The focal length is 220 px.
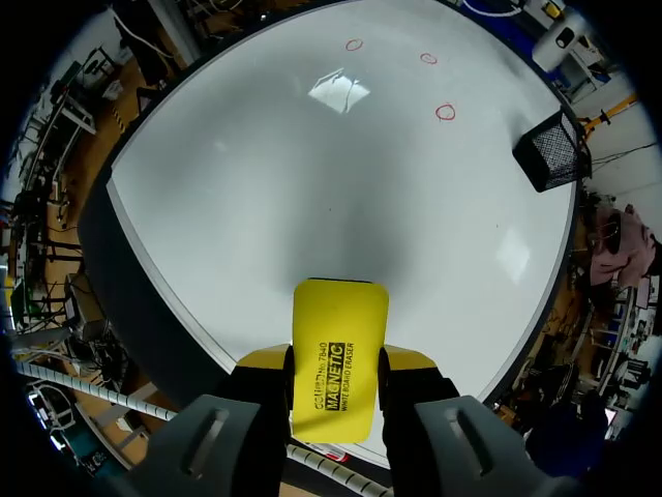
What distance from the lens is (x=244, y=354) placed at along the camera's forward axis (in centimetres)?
17.0

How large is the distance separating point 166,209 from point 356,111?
0.22 meters

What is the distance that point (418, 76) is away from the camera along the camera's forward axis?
19.6cm

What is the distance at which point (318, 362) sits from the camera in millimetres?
93

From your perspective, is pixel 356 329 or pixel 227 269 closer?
pixel 356 329

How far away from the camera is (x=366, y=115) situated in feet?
0.62

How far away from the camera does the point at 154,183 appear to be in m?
0.17

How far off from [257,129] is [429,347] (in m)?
0.27

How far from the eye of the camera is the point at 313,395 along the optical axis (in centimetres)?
9.1

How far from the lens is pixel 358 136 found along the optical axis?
186 millimetres

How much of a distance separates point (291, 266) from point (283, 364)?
0.340 ft

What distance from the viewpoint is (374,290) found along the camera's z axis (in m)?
0.10

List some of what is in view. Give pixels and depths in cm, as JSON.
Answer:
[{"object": "yellow eraser", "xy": [336, 358], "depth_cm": 9.4}]

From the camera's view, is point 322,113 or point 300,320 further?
point 322,113

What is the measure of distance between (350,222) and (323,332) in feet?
0.35

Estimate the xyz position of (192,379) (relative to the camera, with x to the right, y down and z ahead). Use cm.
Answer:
(-15.1, 13.2, 16.4)

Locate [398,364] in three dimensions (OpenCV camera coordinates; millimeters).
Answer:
(26, 46, 80)

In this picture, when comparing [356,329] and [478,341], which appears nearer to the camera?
[356,329]
